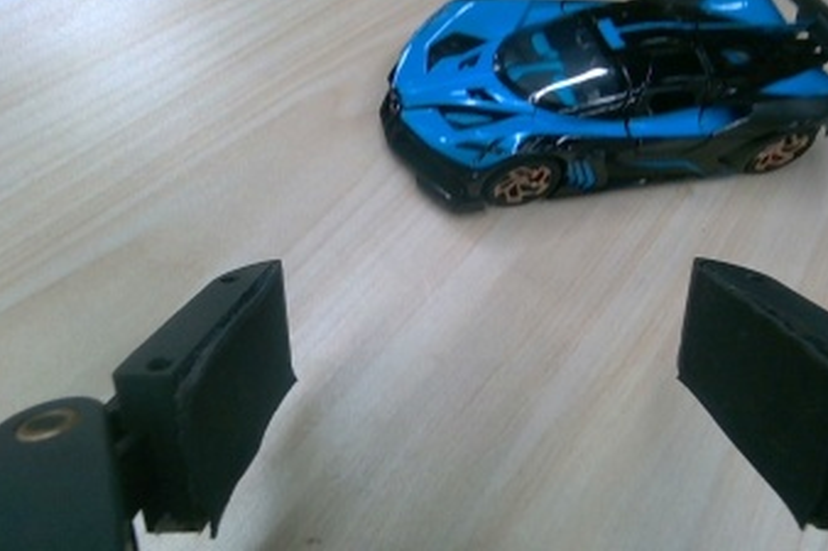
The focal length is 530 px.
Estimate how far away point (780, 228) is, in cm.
17.0
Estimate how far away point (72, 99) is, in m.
0.158
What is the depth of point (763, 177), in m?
0.181
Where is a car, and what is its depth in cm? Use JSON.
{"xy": [630, 79], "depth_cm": 14.9}
